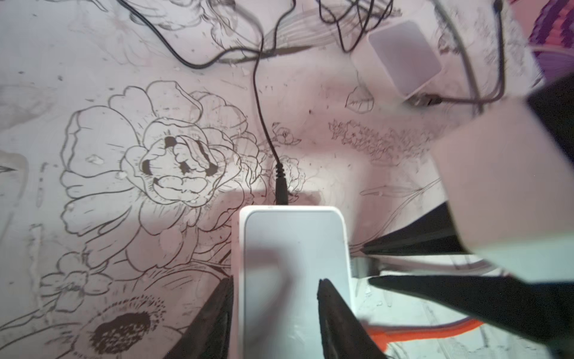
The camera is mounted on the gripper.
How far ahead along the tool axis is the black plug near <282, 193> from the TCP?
Still 2.0 in.
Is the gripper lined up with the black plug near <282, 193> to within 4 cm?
Yes.
